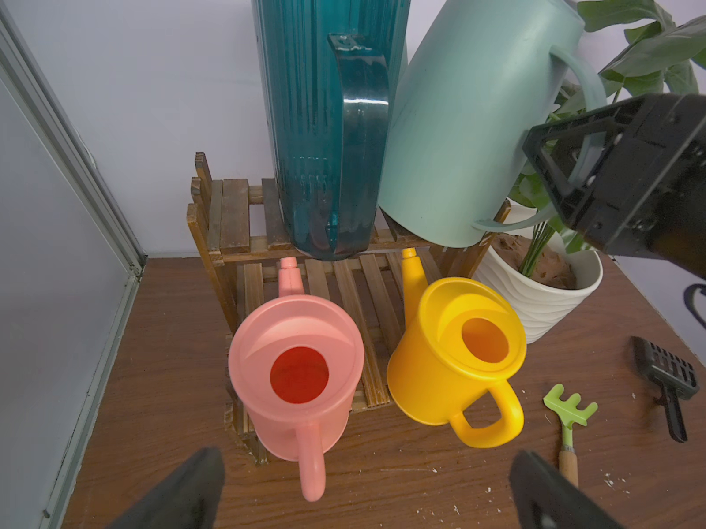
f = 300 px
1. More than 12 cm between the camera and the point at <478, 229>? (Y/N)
Y
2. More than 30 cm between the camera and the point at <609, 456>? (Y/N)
Y
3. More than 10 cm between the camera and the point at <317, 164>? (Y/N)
Y
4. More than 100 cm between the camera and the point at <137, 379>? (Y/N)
N
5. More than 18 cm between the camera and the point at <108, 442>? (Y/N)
Y
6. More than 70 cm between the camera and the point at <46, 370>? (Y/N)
N
